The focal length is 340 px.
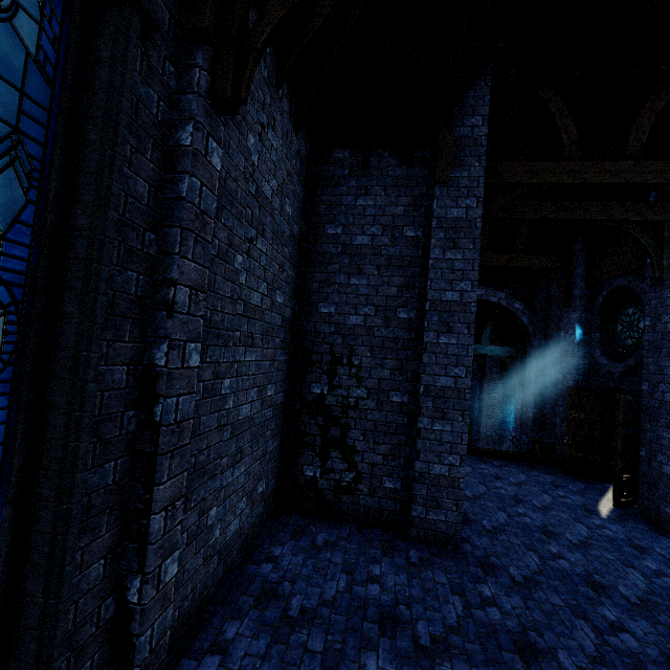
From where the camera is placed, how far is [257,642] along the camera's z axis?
350cm

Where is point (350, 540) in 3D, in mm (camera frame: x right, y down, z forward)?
(252, 3409, 5551)

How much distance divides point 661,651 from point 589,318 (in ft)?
30.0

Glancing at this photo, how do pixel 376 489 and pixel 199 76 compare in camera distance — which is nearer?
pixel 199 76

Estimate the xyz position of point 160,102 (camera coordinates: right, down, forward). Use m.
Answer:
(-1.49, -1.99, 2.86)

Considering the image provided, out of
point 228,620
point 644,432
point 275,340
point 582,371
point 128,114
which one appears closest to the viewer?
point 128,114

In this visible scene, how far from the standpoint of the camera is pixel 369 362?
6.29 metres

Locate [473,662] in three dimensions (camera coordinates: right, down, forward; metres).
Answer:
(1.44, 3.40, 3.48)

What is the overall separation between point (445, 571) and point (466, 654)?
1.42m

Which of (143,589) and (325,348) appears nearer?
(143,589)

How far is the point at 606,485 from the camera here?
9.62 metres

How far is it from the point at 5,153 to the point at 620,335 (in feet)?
41.6

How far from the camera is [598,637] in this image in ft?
13.0

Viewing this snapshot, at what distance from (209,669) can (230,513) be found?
1.48 m

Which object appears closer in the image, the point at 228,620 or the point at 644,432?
the point at 228,620

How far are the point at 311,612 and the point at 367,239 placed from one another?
5.77 metres

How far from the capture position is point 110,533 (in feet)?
8.79

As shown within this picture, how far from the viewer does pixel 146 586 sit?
277cm

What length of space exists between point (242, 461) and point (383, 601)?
253cm

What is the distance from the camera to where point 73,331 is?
224 cm

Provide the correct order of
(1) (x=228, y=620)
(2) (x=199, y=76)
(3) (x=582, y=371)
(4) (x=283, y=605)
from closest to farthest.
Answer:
(2) (x=199, y=76) < (1) (x=228, y=620) < (4) (x=283, y=605) < (3) (x=582, y=371)

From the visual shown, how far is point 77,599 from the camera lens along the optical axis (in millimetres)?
2428

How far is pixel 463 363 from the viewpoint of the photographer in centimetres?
574
